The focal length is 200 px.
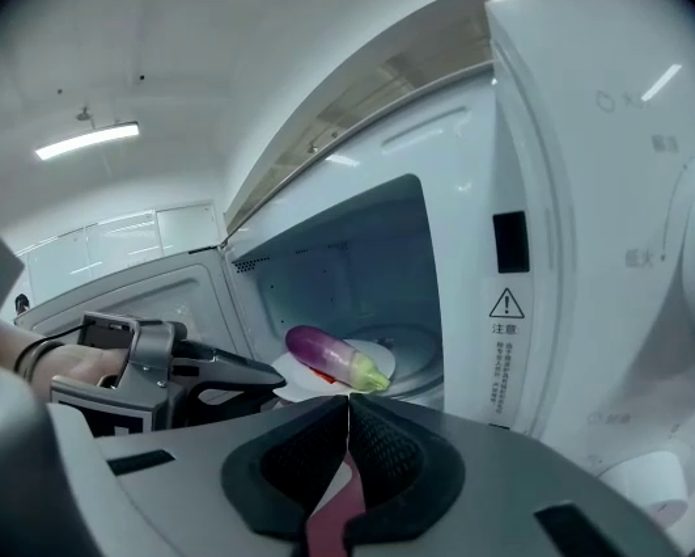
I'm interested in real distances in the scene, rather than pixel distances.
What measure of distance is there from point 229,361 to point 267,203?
0.470ft

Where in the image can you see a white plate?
(385, 354)

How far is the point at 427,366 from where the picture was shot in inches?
8.13

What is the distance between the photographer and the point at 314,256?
0.40 metres

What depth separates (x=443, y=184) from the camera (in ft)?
0.24

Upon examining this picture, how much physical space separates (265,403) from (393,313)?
297 millimetres

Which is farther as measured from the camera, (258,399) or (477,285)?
(258,399)

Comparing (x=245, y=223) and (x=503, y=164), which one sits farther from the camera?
(x=245, y=223)

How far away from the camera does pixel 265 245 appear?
8.29 inches

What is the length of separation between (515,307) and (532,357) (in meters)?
0.02

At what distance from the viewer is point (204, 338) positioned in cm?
25.2

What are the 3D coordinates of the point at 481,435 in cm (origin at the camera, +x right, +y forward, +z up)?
(5.0, 5.1, -5.7)

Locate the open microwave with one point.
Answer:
(589, 227)

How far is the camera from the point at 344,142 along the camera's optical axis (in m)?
0.10

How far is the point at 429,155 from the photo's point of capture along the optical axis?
7.4 centimetres

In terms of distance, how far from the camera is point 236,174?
7.340 ft

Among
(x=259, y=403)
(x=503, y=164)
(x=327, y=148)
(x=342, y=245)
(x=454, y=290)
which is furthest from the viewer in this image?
(x=342, y=245)

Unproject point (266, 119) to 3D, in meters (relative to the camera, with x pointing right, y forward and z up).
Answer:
(-0.727, 1.481, 1.437)

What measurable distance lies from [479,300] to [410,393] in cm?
13.8
